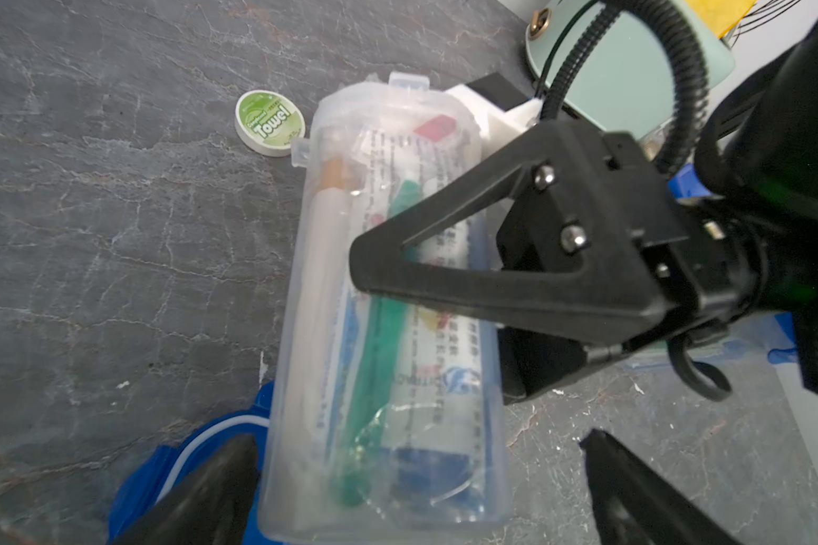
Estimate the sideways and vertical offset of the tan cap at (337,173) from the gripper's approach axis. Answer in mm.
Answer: 28 left / 52 up
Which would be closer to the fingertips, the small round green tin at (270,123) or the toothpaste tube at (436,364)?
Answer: toothpaste tube
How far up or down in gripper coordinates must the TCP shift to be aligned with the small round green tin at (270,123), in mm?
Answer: 46 up
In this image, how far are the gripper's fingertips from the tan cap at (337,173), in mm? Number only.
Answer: 83
